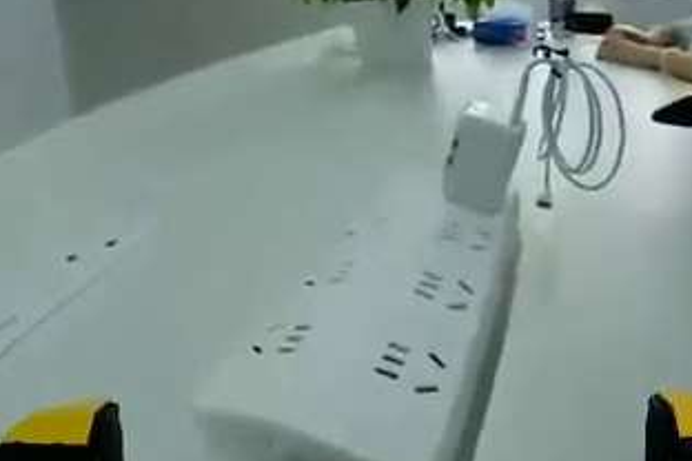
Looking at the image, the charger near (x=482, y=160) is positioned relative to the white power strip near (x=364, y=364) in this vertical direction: up.
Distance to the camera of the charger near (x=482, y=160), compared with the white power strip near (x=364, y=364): farther.
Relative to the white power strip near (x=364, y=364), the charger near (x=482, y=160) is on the right in the image.
